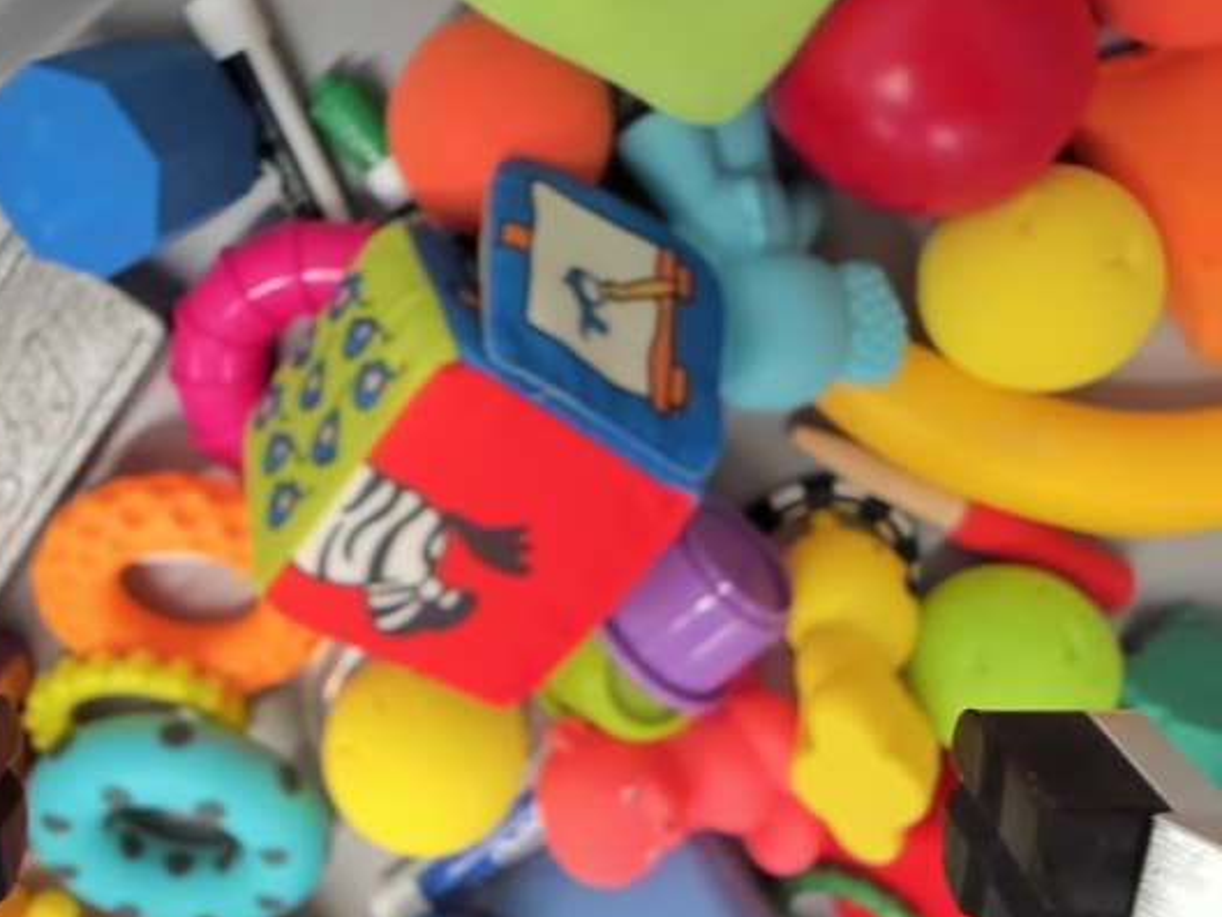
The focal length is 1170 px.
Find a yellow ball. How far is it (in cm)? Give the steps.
Location: (421, 756)
Edge pixels: (320, 734), (515, 798)
Size in pixels = √((515 - 320)² + (798 - 734)²) = 205 px
Physical size ≈ 6.1 cm
Distance = focal length × physical size / size in pixels = 1170 × 6.1 / 205 = 34.8 cm
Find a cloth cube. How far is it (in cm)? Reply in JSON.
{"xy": [460, 479], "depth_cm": 25.1}
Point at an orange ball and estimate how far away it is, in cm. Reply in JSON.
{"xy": [495, 109], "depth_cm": 29.1}
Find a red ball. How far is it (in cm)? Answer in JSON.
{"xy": [934, 51], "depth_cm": 27.9}
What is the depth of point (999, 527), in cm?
36.6
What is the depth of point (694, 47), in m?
0.266
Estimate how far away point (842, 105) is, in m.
0.291
